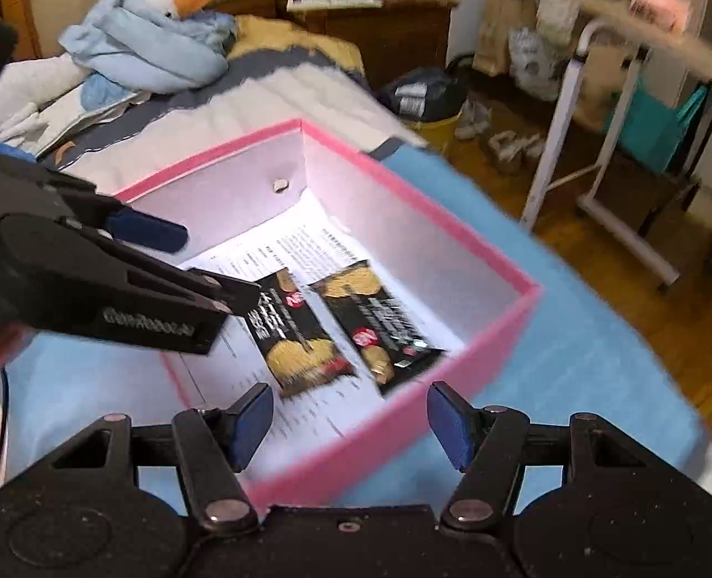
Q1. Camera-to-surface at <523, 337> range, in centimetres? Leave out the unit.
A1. 34.1

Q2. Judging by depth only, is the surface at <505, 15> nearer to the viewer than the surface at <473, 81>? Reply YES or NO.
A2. YES

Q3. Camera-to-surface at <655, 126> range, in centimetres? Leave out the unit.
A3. 86.2

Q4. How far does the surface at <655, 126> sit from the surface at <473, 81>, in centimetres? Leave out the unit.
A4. 86.6

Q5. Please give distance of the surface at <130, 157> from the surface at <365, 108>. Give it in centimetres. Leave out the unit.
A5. 38.5

